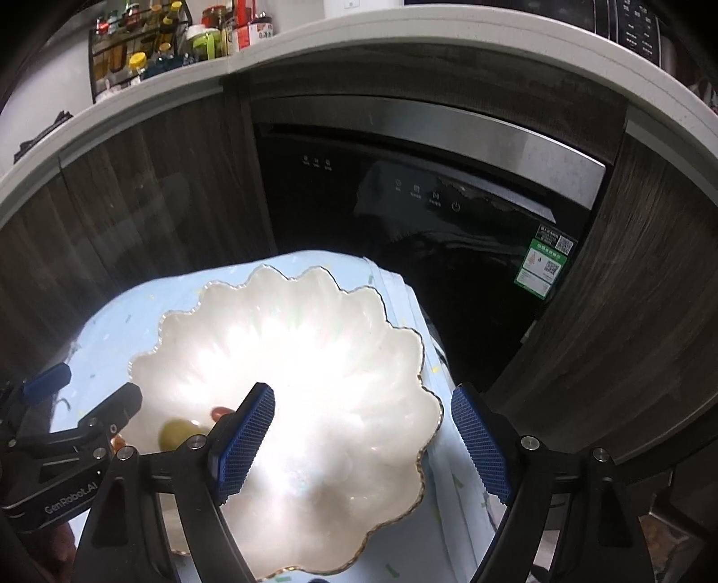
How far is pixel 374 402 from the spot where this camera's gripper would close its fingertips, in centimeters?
11.6

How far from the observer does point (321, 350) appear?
276mm

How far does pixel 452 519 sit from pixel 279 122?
0.597m

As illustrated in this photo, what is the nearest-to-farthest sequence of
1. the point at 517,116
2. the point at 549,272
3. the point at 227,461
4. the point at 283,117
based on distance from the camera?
the point at 227,461, the point at 517,116, the point at 549,272, the point at 283,117

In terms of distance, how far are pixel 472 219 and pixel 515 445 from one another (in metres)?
0.277

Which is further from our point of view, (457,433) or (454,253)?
(454,253)

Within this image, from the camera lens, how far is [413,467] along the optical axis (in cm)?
16.0

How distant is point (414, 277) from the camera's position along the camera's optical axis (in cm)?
41.9

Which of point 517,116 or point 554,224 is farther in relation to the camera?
point 554,224

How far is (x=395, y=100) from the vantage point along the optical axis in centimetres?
24.9

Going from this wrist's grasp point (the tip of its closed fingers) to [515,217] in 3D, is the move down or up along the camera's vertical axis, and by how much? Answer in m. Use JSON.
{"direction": "up", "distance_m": 0.133}

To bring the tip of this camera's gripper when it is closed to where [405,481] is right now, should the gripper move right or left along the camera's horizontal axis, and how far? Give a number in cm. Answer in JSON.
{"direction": "right", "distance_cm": 2.8}

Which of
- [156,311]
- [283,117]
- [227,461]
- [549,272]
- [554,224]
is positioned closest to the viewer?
[227,461]

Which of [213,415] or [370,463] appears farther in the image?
[213,415]

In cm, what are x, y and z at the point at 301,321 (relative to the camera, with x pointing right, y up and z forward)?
(-6.2, -1.3, 28.3)

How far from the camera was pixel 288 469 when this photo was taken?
7.99 inches

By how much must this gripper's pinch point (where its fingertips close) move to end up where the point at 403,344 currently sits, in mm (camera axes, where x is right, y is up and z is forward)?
(33, 8, 92)

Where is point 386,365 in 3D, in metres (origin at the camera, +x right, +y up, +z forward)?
(0.022, -0.049, 0.234)

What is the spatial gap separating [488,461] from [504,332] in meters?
0.319

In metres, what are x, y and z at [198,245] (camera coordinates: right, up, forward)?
(-0.379, 0.149, 0.549)

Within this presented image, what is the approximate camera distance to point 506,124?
0.189 metres

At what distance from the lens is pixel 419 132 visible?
0.850 ft

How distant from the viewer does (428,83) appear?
0.212 m

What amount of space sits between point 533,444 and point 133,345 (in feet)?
1.443

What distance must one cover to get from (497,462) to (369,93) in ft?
1.218

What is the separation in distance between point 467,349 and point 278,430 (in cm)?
32.2

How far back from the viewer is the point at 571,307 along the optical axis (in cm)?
25.0
